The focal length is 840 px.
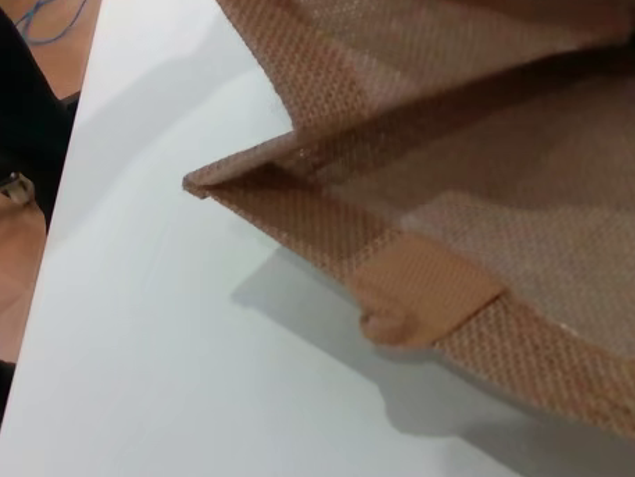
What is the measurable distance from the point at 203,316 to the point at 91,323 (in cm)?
4.8

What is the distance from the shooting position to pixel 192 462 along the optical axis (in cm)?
26.0

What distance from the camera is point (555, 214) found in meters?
0.262

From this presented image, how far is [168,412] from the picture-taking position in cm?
27.6

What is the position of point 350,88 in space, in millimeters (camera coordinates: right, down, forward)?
(9, -43, 242)

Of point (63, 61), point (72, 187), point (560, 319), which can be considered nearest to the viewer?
point (560, 319)

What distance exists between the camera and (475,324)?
23.0 cm

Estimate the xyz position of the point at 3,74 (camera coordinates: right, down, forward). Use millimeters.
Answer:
(-369, -192, 987)

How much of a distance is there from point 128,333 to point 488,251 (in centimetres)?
13.5

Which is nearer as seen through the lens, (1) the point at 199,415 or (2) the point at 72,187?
(1) the point at 199,415

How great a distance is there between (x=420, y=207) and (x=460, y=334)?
5.5 centimetres

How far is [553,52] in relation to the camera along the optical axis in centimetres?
28.3

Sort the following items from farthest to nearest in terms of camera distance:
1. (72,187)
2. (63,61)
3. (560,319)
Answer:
(63,61)
(72,187)
(560,319)

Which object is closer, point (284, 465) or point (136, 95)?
point (284, 465)

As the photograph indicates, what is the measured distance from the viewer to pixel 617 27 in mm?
296

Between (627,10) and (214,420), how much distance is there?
0.642 ft

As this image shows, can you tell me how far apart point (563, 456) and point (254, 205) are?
11.8 centimetres

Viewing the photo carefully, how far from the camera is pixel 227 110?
38.9 centimetres

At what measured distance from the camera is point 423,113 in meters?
0.299

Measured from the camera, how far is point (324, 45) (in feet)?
0.806

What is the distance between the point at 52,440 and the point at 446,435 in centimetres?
13.5

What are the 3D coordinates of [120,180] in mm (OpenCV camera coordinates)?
(-89, -26, 376)

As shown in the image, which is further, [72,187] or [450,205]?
[72,187]
